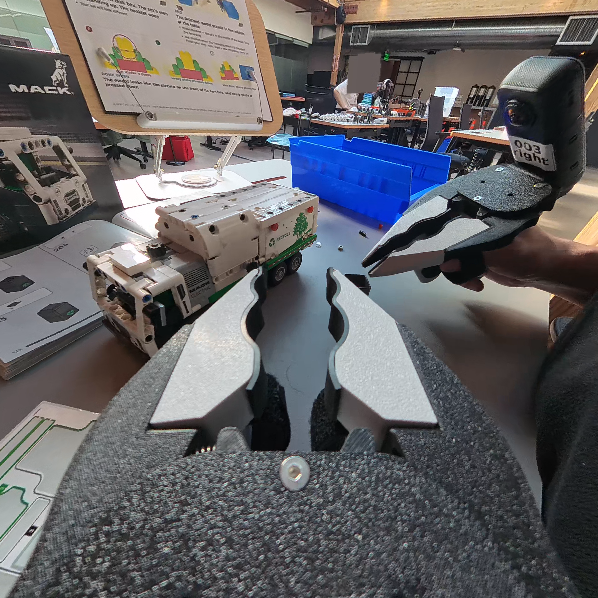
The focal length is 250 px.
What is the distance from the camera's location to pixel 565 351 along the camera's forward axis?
8.42 inches

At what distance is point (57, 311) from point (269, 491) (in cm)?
28.5

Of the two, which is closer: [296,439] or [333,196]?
[296,439]

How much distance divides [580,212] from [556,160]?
15.347 ft

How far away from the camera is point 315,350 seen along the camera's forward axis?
0.230 metres

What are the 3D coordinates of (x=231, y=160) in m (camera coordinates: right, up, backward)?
(-1.010, 2.068, -3.757)

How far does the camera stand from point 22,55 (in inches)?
10.11

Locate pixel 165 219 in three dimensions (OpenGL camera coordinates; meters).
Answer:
(-0.109, 0.065, -0.205)

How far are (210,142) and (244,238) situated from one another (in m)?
5.390

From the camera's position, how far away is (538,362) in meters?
0.242

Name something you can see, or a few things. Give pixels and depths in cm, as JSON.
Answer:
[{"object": "blue bin", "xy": [368, 174], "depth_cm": 45.8}, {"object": "wooden document stand", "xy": [269, 81], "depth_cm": 49.9}, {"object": "grey tabletop", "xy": [448, 327], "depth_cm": 27.0}]

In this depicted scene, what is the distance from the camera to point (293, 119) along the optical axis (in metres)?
2.828

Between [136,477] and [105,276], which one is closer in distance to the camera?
[136,477]

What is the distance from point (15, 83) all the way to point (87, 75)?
11.8 cm

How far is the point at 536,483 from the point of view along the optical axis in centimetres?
16.1

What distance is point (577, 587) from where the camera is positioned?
0.396 feet

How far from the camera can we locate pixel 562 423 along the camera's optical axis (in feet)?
0.581

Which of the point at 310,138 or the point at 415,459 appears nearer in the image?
the point at 415,459
